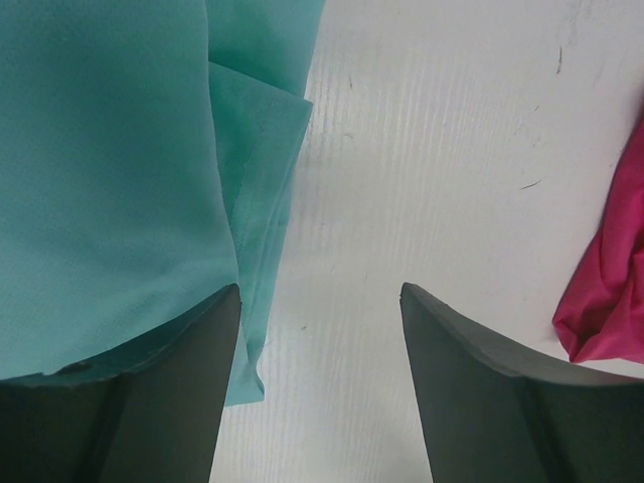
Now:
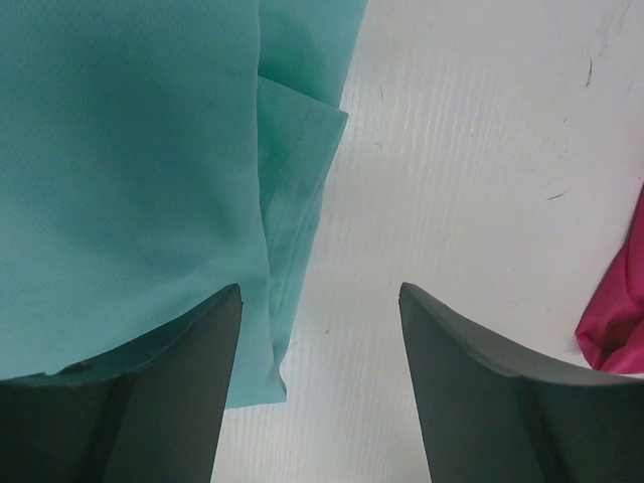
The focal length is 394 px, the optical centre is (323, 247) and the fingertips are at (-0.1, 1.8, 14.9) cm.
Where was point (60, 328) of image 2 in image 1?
[13, 335]
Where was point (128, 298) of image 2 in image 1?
[85, 302]
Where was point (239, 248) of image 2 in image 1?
[203, 246]
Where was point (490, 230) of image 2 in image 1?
[466, 221]
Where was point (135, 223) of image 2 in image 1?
[89, 223]
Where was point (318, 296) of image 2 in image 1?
[293, 292]
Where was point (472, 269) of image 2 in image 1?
[449, 260]
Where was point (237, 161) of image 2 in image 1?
[198, 154]
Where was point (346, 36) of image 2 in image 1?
[308, 21]
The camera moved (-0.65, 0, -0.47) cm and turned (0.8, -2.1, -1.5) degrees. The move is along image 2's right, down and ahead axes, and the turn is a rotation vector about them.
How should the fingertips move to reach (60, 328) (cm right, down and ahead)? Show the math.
Same point in image 1: (13, 335)
Lens distortion: small
Without the rotation = (13, 335) rotated by (-0.8, 2.1, 1.5) degrees = (33, 331)
Disparity in x = 33 - 60 = -27 px
Pixels from centre = 33 - 323 = -290 px
Depth = (focal length * move right - pixels from centre * move ahead) / disparity = (394 * (-0.65) - (-290) * (-0.47)) / (-27) = (-256.1 - 136.3) / (-27) = -392.4 / (-27) = 14.5 cm
Right of the camera = (x - centre x) * depth / focal length = (60 - 323) * 14.5 / 394 = -9.7 cm
Down from the camera = (y - centre y) * depth / focal length = (328 - 247) * 14.5 / 394 = 3.0 cm
From the fingertips = (right, down, depth) - fingertips = (-9.7, 3.0, 14.5) - (-0.1, 1.8, 14.9) = (-9.6, 1.2, -0.4) cm
Would closing now pinch that exact spot? no
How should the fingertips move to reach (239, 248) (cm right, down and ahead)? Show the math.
Same point in image 1: (203, 246)
Lens distortion: small
Without the rotation = (203, 246) rotated by (-0.8, 2.1, 1.5) degrees = (219, 249)
Disparity in x = 219 - 239 = -20 px
Pixels from centre = 219 - 323 = -104 px
Depth = (focal length * move right - pixels from centre * move ahead) / disparity = (394 * (-0.65) - (-104) * (-0.47)) / (-20) = (-256.1 - 48.88) / (-20) = -304.98 / (-20) = 15.2 cm
Right of the camera = (x - centre x) * depth / focal length = (239 - 323) * 15.2 / 394 = -3.2 cm
Down from the camera = (y - centre y) * depth / focal length = (248 - 247) * 15.2 / 394 = 0.0 cm
From the fingertips = (right, down, depth) - fingertips = (-3.2, 0.0, 15.2) - (-0.1, 1.8, 14.9) = (-3.1, -1.8, 0.3) cm
Would closing now pinch that exact spot? maybe
